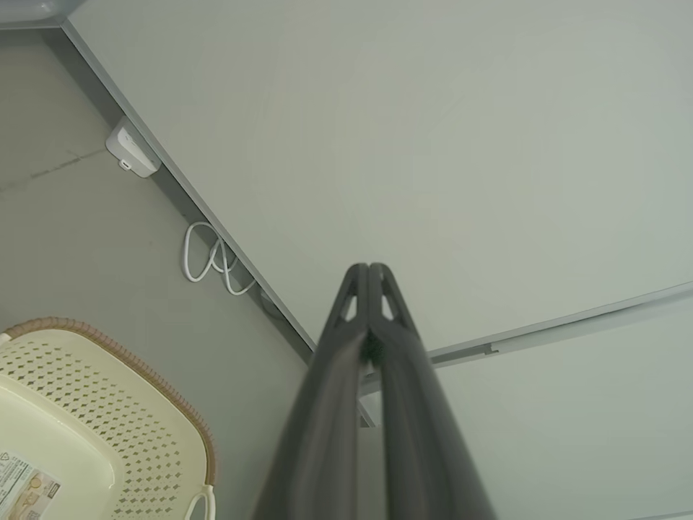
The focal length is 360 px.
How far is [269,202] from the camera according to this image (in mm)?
713

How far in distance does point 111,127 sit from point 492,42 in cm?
69.8

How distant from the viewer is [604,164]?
1.905ft

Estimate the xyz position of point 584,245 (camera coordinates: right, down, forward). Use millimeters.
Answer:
(486, -28, 675)

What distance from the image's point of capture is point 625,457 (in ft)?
3.453

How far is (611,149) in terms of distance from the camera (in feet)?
1.851

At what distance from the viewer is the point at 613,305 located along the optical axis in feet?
2.453

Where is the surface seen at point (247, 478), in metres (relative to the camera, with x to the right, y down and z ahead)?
(-0.189, 0.422, 0.701)

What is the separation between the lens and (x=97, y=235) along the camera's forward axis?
1.967 ft

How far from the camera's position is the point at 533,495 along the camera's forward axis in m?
1.245

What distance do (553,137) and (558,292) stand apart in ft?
1.166

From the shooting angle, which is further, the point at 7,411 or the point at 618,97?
the point at 618,97

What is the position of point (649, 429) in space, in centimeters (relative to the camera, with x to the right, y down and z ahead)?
(90.5, 51.2, 96.3)

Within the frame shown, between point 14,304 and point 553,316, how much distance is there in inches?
37.92

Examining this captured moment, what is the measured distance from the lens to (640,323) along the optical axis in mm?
762

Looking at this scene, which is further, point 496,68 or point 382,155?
point 382,155

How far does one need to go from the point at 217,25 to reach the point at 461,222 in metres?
0.536

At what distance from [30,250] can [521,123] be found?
0.764m

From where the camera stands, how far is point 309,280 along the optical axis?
2.670ft

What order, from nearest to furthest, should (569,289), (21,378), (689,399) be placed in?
(21,378) < (569,289) < (689,399)

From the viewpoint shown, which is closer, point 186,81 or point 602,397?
point 186,81

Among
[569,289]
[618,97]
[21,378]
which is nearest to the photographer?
[21,378]

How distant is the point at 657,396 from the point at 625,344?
9.90 inches
